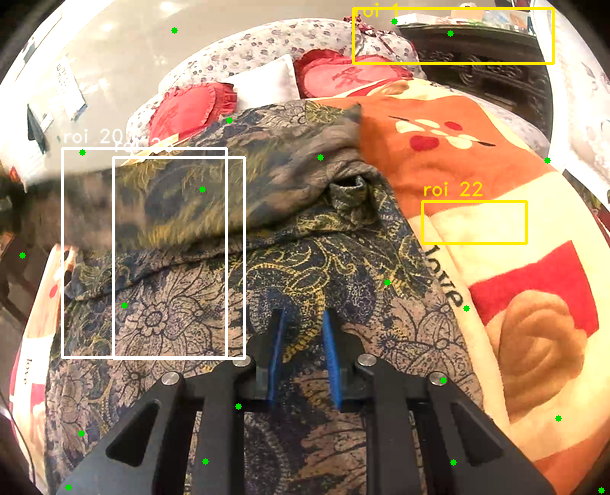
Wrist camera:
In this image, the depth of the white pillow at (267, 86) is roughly 0.627 meters.
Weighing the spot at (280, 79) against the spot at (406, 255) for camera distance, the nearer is the spot at (406, 255).
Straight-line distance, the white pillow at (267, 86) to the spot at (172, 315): 0.778 meters.
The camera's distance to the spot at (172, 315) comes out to 0.143 meters.
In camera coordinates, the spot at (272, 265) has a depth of 0.156 meters.
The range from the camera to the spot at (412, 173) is 0.207 meters.
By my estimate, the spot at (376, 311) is 0.125 meters from the camera.
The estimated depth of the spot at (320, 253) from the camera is 0.154 meters.
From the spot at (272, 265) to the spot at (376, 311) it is 0.073 meters.
